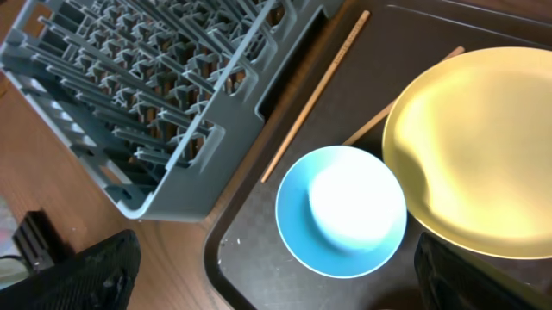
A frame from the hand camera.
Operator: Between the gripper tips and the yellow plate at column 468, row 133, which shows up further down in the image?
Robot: the gripper tips
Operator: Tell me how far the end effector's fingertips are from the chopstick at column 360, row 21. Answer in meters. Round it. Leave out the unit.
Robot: 0.32
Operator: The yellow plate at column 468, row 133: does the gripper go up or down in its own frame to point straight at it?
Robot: down
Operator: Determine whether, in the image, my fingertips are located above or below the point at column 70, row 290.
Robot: above
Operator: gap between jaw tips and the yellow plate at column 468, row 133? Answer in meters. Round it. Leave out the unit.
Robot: 0.26
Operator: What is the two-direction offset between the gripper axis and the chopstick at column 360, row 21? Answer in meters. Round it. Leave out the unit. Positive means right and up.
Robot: (0.10, 0.08)
